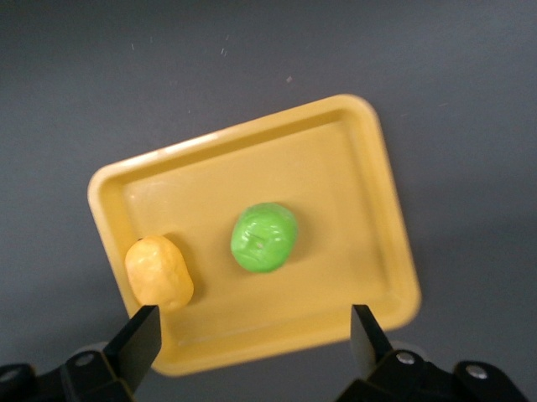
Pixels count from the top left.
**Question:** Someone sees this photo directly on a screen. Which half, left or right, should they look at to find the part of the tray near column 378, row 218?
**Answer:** right

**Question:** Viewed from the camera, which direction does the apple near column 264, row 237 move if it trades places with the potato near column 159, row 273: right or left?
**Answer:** left

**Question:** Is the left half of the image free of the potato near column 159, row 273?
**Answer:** no

